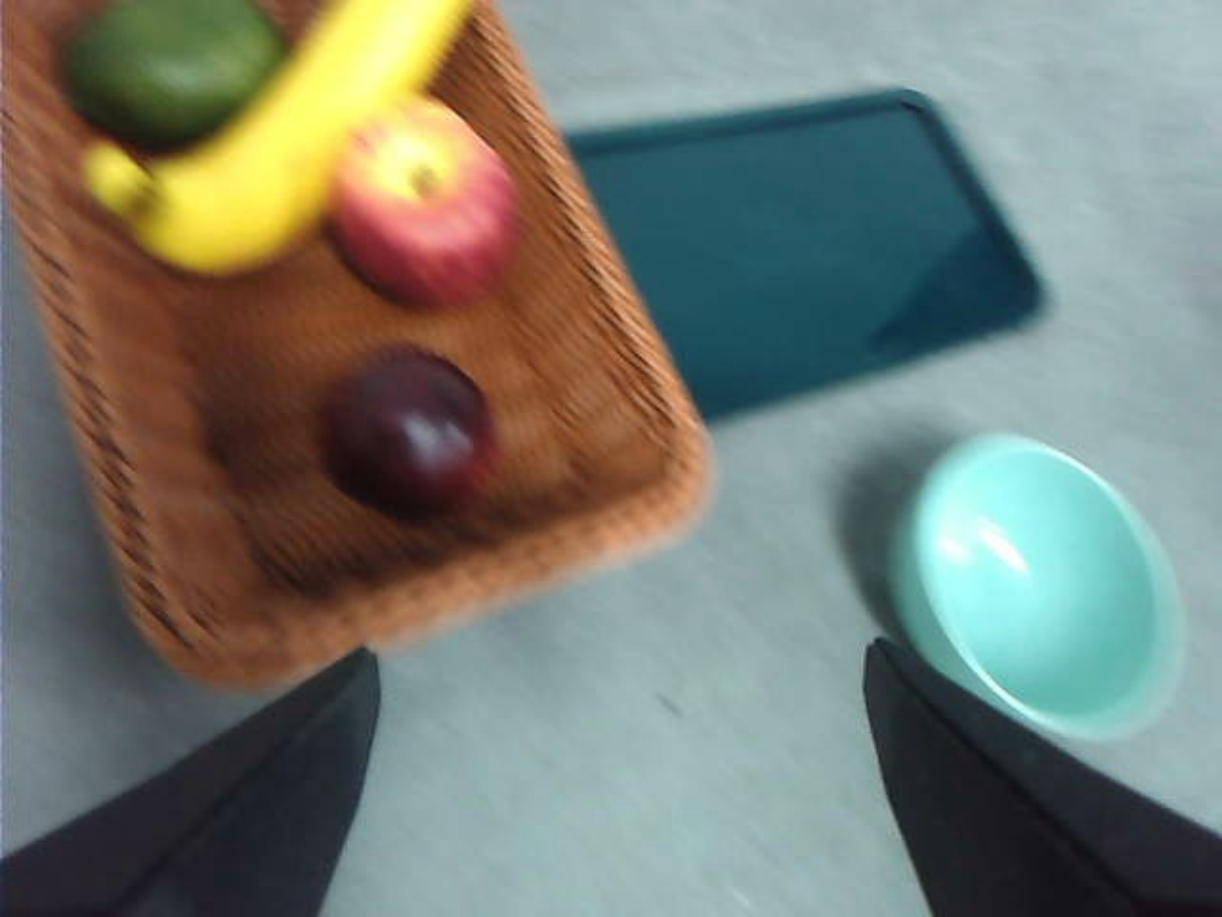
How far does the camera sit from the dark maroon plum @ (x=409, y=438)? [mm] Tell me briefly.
Depth: 289 mm.

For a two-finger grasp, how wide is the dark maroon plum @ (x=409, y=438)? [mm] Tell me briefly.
Approximately 59 mm.

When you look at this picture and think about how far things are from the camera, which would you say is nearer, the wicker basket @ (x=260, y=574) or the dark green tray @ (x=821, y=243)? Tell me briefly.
I'd say the wicker basket.

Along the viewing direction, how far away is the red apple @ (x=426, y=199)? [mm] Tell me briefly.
The camera is 316 mm from the red apple @ (x=426, y=199).

